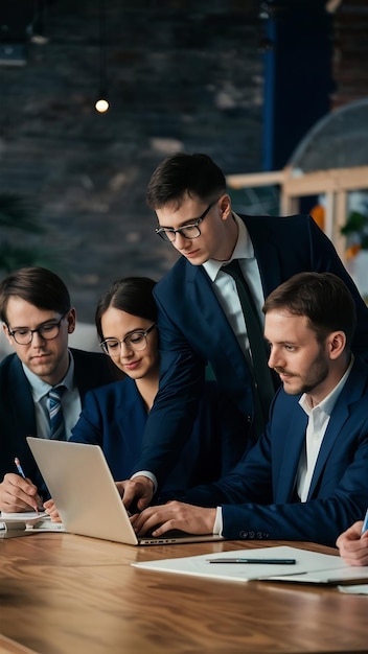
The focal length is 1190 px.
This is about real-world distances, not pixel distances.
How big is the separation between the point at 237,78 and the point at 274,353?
300 inches

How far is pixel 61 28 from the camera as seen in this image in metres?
10.1

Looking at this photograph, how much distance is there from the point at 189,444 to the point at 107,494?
3.41ft

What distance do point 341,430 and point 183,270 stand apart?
0.88 m

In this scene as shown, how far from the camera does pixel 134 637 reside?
5.56 feet

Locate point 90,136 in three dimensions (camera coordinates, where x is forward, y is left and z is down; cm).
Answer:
(1009, 79, -162)

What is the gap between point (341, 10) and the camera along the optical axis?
30.0 ft

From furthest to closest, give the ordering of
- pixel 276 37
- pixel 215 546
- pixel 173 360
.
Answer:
pixel 276 37 > pixel 173 360 > pixel 215 546

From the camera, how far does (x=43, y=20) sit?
1002 centimetres

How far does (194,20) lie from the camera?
33.4 ft

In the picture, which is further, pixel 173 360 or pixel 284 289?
pixel 173 360

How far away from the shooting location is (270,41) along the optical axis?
928 cm

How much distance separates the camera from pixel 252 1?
33.4ft

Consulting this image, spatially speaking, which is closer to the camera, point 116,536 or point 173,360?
point 116,536

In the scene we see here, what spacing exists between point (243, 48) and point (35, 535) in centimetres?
796

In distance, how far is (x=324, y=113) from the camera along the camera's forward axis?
31.2 feet

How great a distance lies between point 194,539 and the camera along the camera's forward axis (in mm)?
2602

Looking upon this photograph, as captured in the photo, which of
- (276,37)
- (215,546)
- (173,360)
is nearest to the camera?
(215,546)

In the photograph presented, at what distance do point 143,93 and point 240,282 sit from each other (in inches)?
277

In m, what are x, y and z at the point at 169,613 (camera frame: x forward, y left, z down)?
(1.86, 0.02, 0.45)

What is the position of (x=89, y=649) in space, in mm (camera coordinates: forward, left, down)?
(1628, 129, 441)

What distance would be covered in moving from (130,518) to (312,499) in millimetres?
439
